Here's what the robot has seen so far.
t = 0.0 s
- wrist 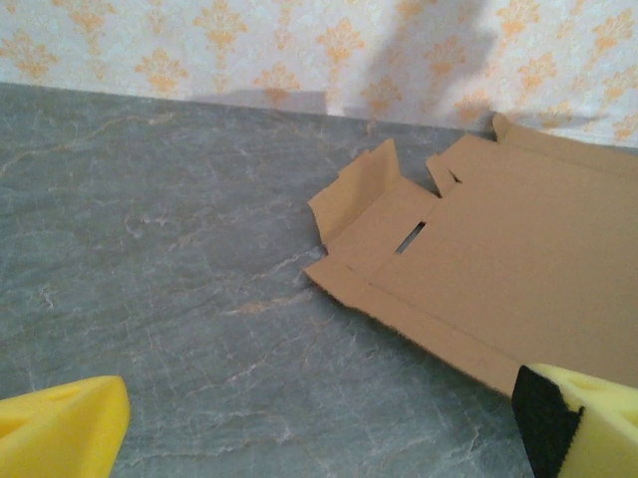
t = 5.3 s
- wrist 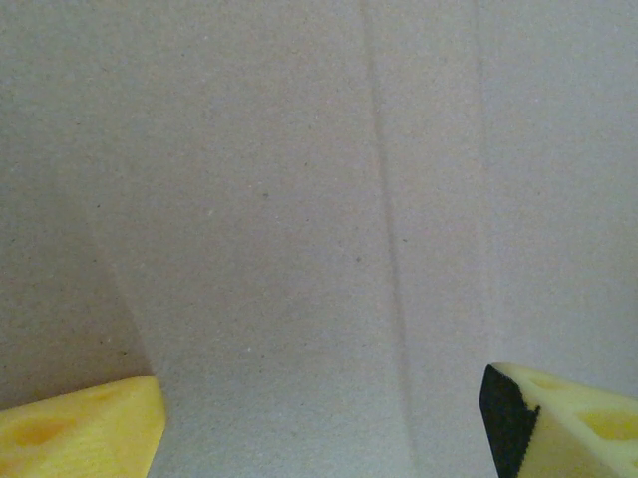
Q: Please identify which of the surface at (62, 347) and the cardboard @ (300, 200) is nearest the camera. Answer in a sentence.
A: The surface at (62, 347) sits closer.
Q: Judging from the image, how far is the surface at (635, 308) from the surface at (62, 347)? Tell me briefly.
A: Straight line: 284 mm.
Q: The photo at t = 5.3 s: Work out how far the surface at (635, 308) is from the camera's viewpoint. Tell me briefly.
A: Somewhere near 229 mm.
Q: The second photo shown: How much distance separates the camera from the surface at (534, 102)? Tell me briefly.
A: 164 mm, roughly.
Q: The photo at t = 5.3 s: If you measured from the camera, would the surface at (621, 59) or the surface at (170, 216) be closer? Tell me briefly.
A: Going with the surface at (170, 216).
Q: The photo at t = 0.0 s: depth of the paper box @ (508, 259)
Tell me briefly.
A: About 411 mm.
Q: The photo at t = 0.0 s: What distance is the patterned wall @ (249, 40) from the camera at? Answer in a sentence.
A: It's roughly 461 mm from the lens.
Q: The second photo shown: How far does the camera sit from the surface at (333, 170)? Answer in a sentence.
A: The depth is 118 mm.
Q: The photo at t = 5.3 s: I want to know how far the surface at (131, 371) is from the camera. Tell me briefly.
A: Roughly 94 mm.
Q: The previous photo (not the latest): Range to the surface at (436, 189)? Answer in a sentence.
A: The camera is 472 mm from the surface at (436, 189).
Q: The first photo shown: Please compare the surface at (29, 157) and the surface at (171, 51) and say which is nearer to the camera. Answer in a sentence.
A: The surface at (29, 157) is the nearer one.
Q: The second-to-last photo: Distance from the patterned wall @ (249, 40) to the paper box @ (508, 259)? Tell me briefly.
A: roughly 384 mm
